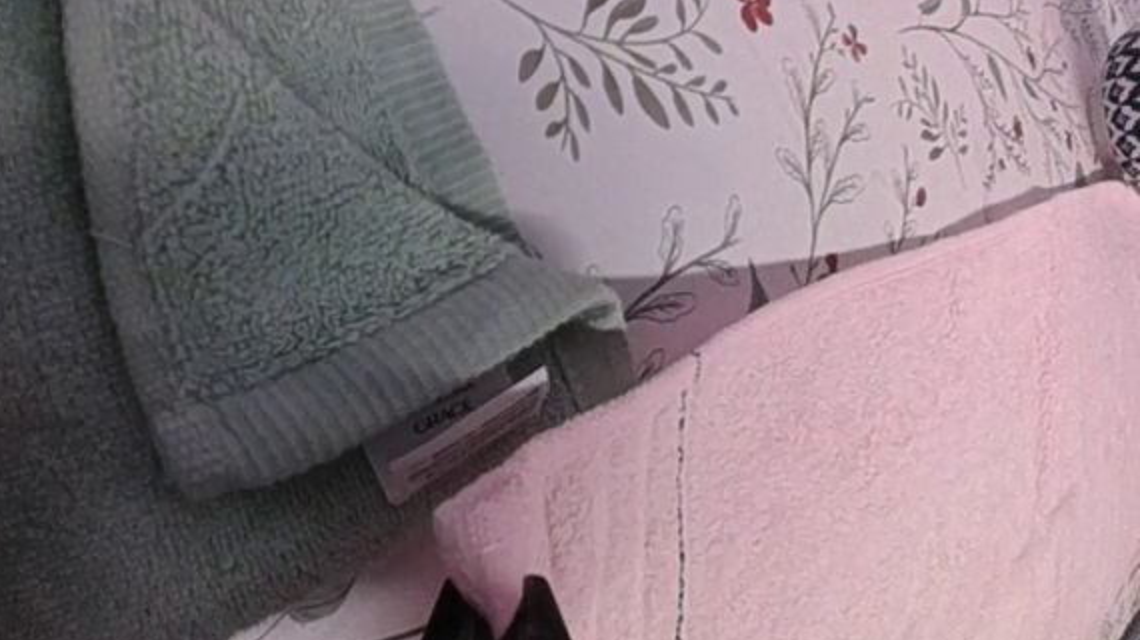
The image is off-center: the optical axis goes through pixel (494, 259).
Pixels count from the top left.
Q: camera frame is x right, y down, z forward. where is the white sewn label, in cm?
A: (-1.0, 2.8, 9.9)
